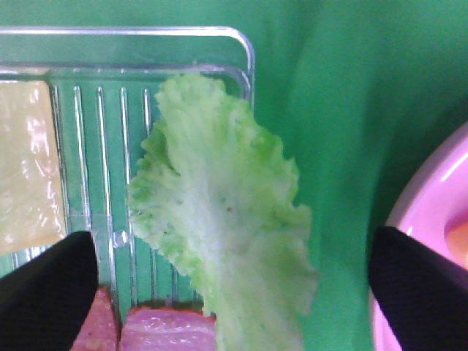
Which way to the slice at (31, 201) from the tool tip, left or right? left
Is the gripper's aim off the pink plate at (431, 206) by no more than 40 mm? nope
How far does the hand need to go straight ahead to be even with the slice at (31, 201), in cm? around 5.8 cm
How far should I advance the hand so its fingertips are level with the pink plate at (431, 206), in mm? around 43 mm
